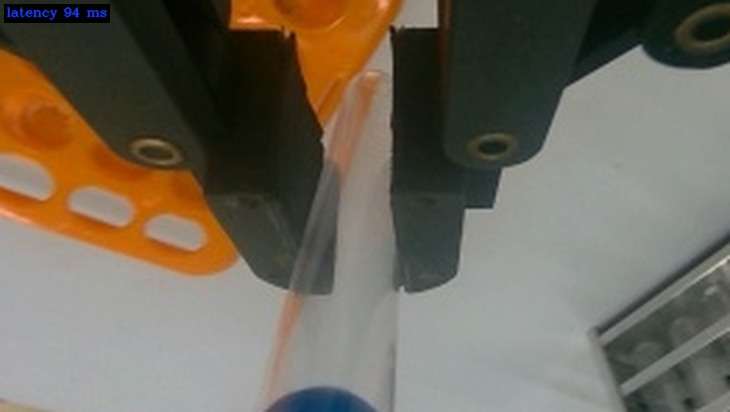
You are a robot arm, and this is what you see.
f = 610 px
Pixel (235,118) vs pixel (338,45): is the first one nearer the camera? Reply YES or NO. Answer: YES
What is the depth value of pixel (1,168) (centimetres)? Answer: Pixel (1,168) appears at a camera distance of 20.3 cm.
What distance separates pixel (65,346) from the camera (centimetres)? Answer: The camera sees pixel (65,346) at a depth of 30.4 cm.
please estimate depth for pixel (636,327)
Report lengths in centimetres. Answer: Looking through the camera, pixel (636,327) is about 28.9 cm away.
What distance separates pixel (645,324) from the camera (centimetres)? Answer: Seen from the camera, pixel (645,324) lies at a depth of 28.7 cm.
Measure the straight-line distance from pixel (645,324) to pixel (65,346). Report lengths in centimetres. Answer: As the crow flies, pixel (645,324) to pixel (65,346) is 28.5 cm.
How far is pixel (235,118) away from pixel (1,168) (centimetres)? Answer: The segment joining pixel (235,118) and pixel (1,168) has a length of 15.7 cm.
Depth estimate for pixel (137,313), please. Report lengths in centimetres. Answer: The z-distance from the camera to pixel (137,313) is 28.9 cm.
